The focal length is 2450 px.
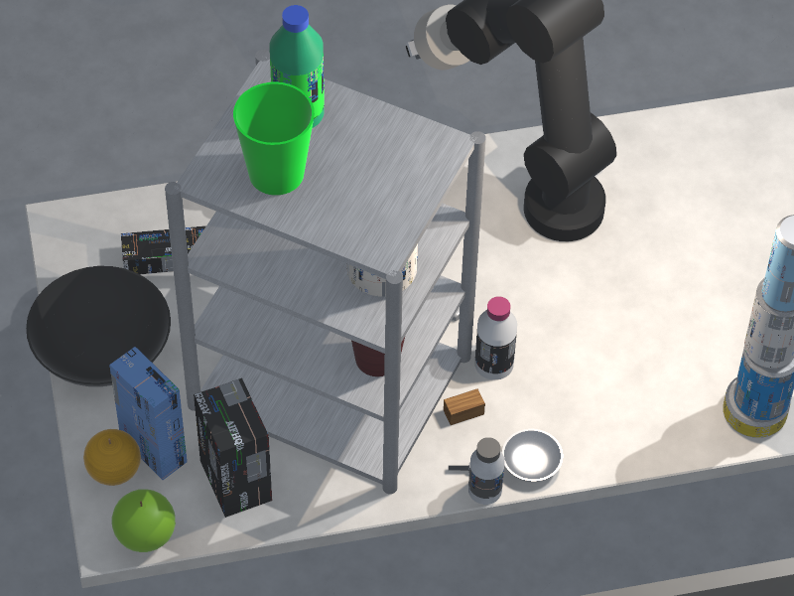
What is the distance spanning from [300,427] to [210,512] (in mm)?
165

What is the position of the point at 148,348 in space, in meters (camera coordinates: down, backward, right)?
(0.067, -3.257, -0.330)

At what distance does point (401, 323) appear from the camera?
284.5 centimetres

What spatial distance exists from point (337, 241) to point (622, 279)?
2.183 ft

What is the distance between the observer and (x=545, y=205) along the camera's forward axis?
3377mm

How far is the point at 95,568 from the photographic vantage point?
308.2 cm

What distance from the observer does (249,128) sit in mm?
2822

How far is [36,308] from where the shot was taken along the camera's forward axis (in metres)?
3.248

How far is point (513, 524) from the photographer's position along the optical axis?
13.479 feet

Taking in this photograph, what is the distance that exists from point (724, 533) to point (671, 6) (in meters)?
1.176

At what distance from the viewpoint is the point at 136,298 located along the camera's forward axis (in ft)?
10.788

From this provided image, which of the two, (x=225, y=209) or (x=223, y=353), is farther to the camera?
(x=223, y=353)

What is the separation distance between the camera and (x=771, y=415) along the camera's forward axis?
10.389 feet

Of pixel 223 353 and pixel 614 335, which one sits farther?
pixel 614 335

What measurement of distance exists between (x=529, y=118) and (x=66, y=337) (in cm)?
155.5

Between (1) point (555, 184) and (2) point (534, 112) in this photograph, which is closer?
(1) point (555, 184)

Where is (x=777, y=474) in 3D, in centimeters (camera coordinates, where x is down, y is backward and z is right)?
(30.0, -417.2, 64.8)
